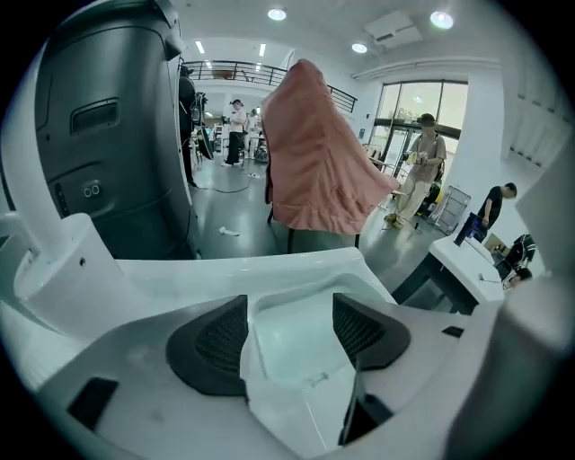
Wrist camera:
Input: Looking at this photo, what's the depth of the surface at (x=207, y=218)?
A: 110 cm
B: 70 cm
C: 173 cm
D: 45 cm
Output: A
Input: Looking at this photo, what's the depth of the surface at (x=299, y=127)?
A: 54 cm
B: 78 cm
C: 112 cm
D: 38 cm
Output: D
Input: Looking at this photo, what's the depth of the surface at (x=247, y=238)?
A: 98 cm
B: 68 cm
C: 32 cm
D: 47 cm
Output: A
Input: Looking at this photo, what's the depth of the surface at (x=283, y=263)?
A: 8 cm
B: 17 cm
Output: B
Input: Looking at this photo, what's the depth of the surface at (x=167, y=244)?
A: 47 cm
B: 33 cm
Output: B
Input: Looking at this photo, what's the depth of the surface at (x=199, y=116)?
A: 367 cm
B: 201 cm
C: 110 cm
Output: C
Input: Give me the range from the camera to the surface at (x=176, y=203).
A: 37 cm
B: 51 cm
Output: A
